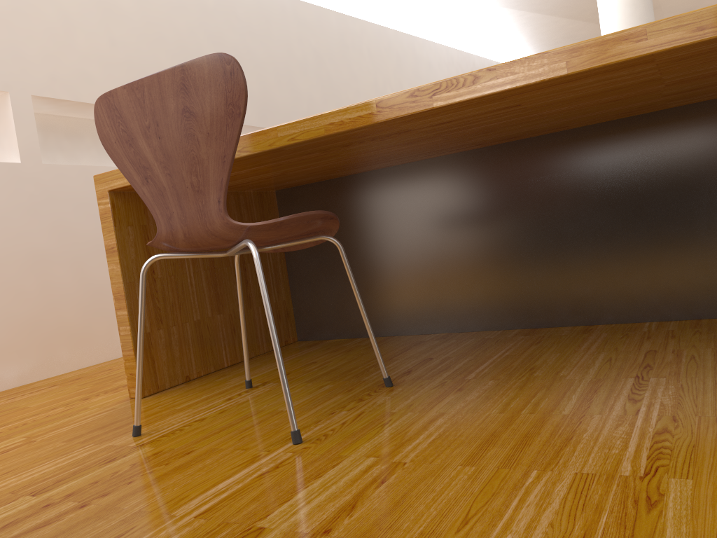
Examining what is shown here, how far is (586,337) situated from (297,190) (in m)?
1.10

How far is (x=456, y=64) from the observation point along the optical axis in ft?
21.4

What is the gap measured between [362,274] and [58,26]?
1589mm

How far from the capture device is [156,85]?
1.14m

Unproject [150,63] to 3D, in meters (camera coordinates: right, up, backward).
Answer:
(-0.96, 0.95, -2.86)

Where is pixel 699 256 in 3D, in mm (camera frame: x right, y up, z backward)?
(888, 32, -1616)

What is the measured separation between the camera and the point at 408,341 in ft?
6.37

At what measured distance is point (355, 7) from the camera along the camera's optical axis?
194 inches

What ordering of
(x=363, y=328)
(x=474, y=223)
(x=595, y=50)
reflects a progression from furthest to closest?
(x=363, y=328) → (x=474, y=223) → (x=595, y=50)

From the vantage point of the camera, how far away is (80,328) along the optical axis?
94.9 inches

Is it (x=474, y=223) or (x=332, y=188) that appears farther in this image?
(x=332, y=188)

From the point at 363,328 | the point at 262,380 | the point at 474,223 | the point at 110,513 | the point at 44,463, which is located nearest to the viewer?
the point at 110,513

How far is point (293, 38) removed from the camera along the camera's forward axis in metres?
3.91

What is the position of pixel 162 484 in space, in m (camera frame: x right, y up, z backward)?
(-0.31, -0.34, -0.97)

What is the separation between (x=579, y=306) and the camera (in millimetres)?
1778

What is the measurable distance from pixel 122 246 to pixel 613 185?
1337 mm

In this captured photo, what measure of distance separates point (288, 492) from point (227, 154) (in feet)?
1.93

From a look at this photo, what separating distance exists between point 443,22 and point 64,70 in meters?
5.06

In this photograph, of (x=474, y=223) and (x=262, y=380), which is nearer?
(x=262, y=380)

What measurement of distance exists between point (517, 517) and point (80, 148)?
261 centimetres

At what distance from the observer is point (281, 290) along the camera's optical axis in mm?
2230

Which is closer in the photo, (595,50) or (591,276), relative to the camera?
(595,50)

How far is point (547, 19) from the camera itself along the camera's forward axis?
24.3ft
